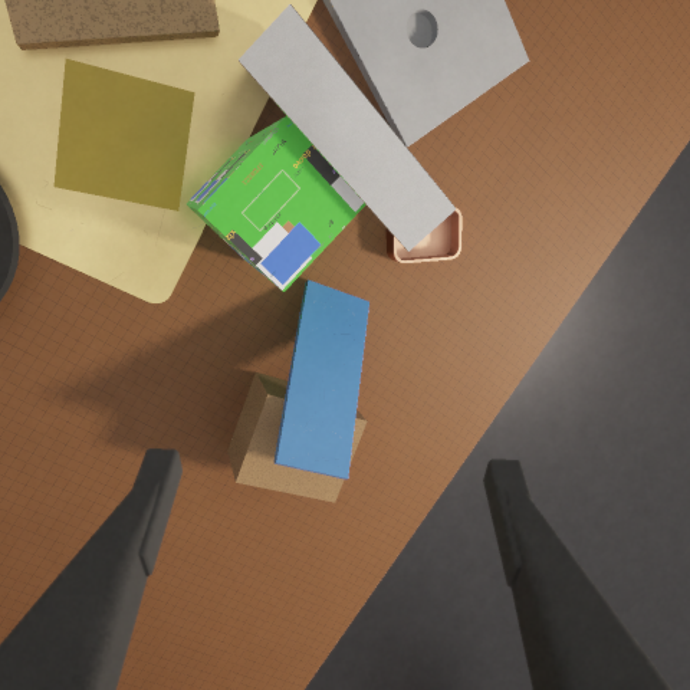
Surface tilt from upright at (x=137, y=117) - 90°
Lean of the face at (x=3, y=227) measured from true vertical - 55°
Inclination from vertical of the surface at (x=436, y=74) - 90°
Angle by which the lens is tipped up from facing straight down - 23°
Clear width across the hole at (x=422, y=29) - 3.1 centimeters
